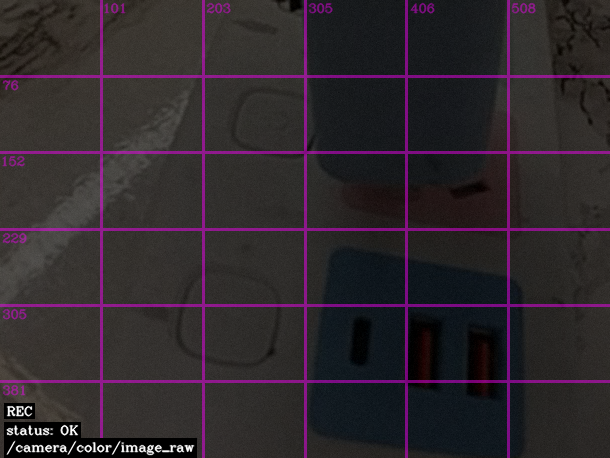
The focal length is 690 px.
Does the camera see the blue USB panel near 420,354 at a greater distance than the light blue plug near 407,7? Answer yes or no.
Yes.

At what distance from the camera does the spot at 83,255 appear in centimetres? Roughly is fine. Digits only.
14

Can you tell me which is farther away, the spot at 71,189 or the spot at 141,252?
spot at 71,189

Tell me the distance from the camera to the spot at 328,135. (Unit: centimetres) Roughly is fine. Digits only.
10

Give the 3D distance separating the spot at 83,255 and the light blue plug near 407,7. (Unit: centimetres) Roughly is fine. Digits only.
9

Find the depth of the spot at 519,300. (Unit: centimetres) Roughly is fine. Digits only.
11

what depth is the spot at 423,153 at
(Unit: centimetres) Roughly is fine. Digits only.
10

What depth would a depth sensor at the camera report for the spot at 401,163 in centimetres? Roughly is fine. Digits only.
10

